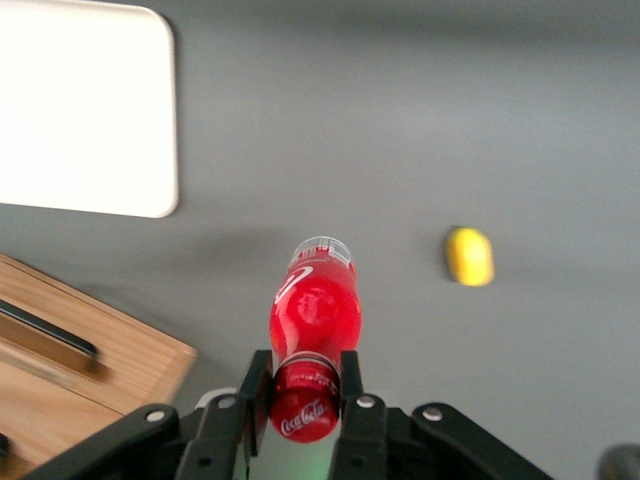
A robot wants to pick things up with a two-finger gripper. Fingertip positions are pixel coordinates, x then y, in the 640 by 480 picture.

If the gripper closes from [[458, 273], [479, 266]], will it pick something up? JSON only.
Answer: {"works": false, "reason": "too_narrow"}

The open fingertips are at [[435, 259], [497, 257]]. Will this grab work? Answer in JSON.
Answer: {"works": true}

